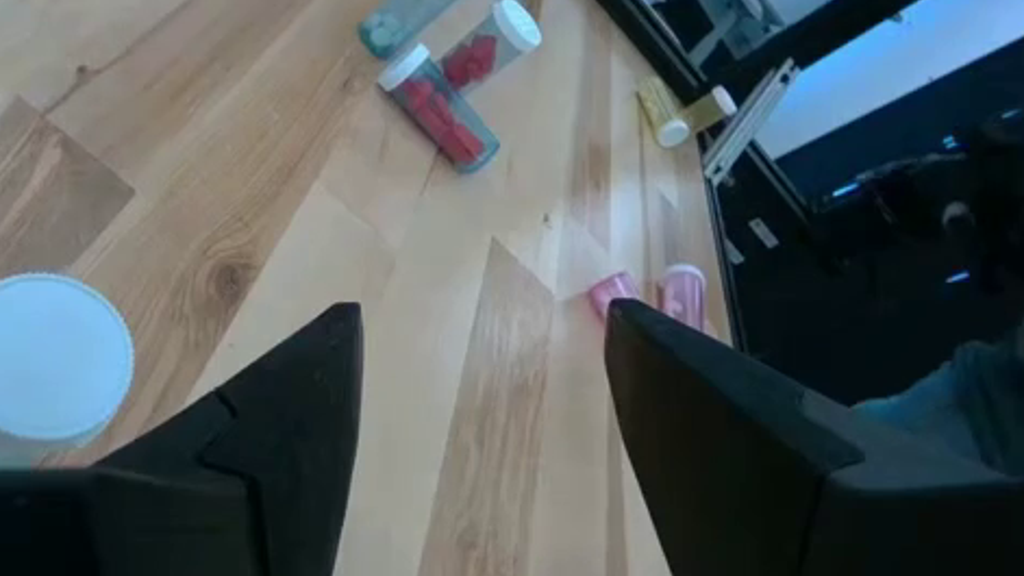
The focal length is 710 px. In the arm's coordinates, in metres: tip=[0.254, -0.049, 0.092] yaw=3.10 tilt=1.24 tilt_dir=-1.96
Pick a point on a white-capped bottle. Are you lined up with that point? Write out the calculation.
White-capped bottle: at (16, 372)
Where the gripper would land if lowered vertically: (148, 506)
Offset right in the image ≈ -0.051 m
Offset up in the image ≈ -0.010 m, ignoring height (the point only appears above the landing spot because of the viewpoint)
Image right, in the arm's axes = (cos(yaw), sin(yaw)) = (cos(3.10), sin(3.10)) = (-0.999, 0.042)
Image up, in the arm's axes = (-sin(yaw), cos(yaw)) = (-0.042, -0.999)
Move = offset right × image right + offset up × image up = -0.051 × (-0.999, 0.042) + (-0.010) × (-0.042, -0.999) = (0.051, 0.008) m
Target = tip + move = (0.254, -0.049) + (0.051, 0.008) = (0.305, -0.041) m
Length of the move = √(0.051² + 0.008²) = 0.052 m
Lined up (within 0.02 m)? 0.052 ≥ 0.02, so no
